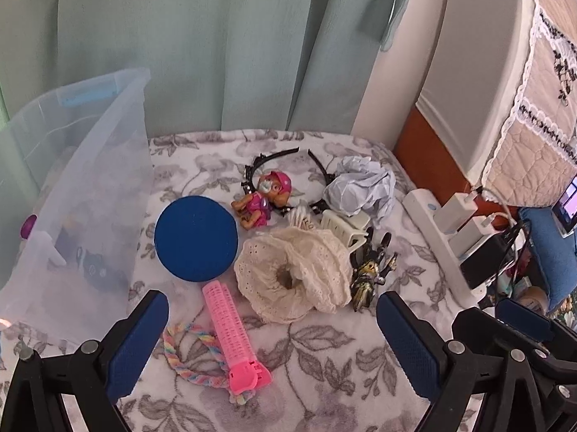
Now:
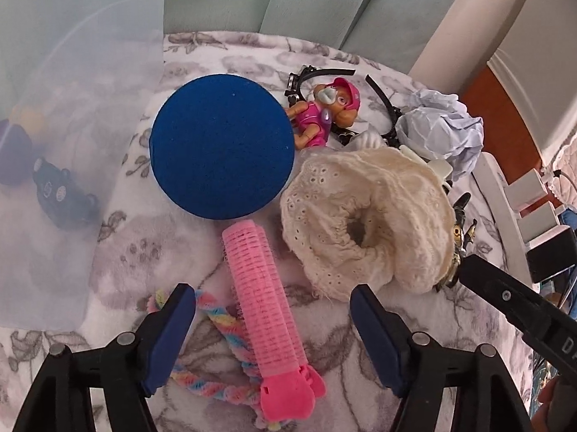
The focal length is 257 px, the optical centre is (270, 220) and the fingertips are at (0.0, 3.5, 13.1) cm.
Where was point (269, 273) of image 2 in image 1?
[229, 309]
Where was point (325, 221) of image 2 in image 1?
[261, 276]
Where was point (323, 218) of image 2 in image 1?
[260, 274]
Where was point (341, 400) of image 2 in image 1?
[288, 388]
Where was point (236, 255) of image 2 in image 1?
[210, 301]
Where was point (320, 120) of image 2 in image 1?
[261, 206]
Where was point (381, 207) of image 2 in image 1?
[291, 263]
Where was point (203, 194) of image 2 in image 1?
[189, 267]
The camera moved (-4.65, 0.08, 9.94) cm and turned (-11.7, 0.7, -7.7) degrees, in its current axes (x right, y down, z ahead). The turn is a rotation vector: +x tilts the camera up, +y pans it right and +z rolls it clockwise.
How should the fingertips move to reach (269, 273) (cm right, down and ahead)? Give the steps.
In image 1: (229, 309)
Lens distortion: too large to triangulate
Estimated depth ~ 13.4 cm
Right of the camera = (x - centre x) * depth / focal length = (269 - 270) * 13.4 / 257 = -0.1 cm
Down from the camera = (y - centre y) * depth / focal length = (273 - 220) * 13.4 / 257 = 2.8 cm
Offset = (right, down, depth) - fingertips = (-0.1, 2.8, 13.4) - (0.0, 3.5, 13.1) = (-0.1, -0.7, 0.3) cm
Between the fingers? maybe
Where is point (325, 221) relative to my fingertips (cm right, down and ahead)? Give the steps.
In image 1: (261, 276)
Lens distortion: small
Without the rotation = (261, 276) rotated by (11.7, -0.7, 7.7) degrees = (254, 221)
Disparity in x = 254 - 325 = -71 px
Pixels from centre = 254 - 270 = -16 px
Depth = (focal length * move right - pixels from centre * move ahead) / disparity = (257 * (-4.65) - (-16) * 9.94) / (-71) = (-1195.05 - (-159.04)) / (-71) = -1036.01 / (-71) = 14.6 cm
Right of the camera = (x - centre x) * depth / focal length = (325 - 270) * 14.6 / 257 = 3.1 cm
Down from the camera = (y - centre y) * depth / focal length = (221 - 220) * 14.6 / 257 = 0.1 cm
Offset = (right, down, depth) - fingertips = (3.1, 0.1, 14.6) - (0.0, 3.5, 13.1) = (3.1, -3.4, 1.5) cm
Between the fingers? no
